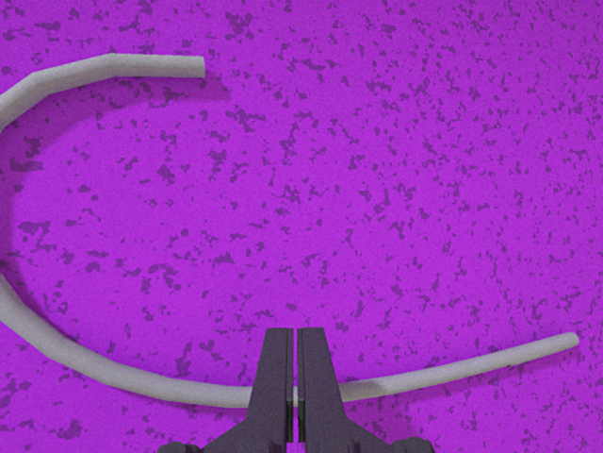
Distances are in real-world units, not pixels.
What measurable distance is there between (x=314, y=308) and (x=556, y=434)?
14.2cm

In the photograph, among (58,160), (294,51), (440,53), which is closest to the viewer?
(58,160)

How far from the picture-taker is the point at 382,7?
0.146m

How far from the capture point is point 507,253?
16.4cm

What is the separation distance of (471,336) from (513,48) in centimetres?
13.5

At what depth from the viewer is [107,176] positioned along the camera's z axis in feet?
0.367

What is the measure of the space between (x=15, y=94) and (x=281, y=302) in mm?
101

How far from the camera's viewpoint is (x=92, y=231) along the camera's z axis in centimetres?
11.0

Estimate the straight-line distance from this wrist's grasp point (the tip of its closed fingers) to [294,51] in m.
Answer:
0.105

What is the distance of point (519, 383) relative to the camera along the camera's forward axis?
164mm

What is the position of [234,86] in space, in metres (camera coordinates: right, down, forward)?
(-0.024, -0.049, 0.125)

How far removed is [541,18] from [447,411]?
0.624 feet

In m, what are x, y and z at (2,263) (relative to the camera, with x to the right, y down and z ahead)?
(-0.086, 0.011, 0.103)

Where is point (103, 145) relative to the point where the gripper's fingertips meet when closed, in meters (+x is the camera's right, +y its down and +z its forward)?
(-0.060, -0.062, 0.001)

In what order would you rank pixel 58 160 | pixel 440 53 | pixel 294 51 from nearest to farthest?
pixel 58 160 → pixel 294 51 → pixel 440 53

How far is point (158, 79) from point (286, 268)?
0.253ft

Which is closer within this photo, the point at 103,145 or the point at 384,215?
the point at 103,145

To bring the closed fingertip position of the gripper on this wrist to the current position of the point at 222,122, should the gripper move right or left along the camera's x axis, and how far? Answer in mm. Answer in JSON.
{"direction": "left", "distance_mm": 25}

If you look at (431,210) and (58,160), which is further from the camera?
(431,210)

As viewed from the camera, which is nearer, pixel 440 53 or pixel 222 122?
pixel 222 122

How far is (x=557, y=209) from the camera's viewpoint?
0.175m

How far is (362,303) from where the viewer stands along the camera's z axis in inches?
5.49

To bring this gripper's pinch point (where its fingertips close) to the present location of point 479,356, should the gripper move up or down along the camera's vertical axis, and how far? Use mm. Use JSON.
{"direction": "down", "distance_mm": 20}

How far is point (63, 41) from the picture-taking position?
4.29 inches

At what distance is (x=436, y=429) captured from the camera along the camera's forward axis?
149 millimetres

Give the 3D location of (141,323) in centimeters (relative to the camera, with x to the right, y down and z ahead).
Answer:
(-5.1, 3.1, 11.4)
